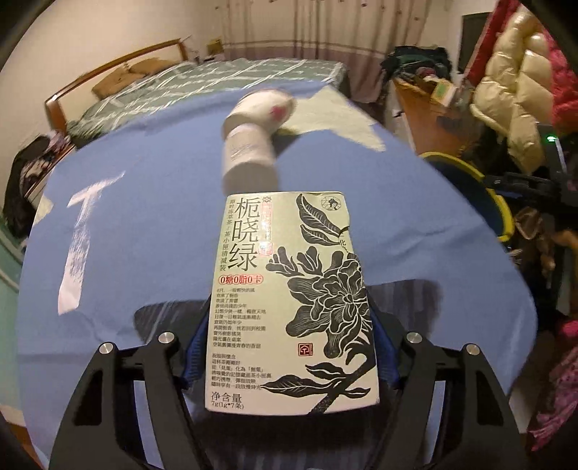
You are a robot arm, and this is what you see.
Q1. I'm wondering how far the pale green tea box at pixel (289, 290) is from the white bottle at pixel (247, 159). Use cm.
A1. roughly 10.9 cm

Q2. How far is the blue tablecloth at pixel (145, 217) to the white paper cup at pixel (263, 107) in cm?
A2. roughly 17.0 cm

Q3. From the camera, how far is the pale green tea box at pixel (289, 290) in cm?
A3. roughly 9.6 cm

Q4. Report the depth value at the blue tablecloth at pixel (145, 217). Use cm.
A4. roughly 18.7 cm

Q5. Is distance camera to the white bottle at pixel (247, 159) smaller than 40 cm? Answer yes or no.
A5. yes

Q6. Is pixel (151, 232) less than 29 cm away from where the picture was taken? Answer yes or no.
A6. yes

Q7. How far is the white paper cup at pixel (263, 107) from me, looking through this camera in cm?
A7. roughly 21.5 cm

Q8. What's the depth to pixel (456, 307) in cm?
A8. roughly 13.2 cm

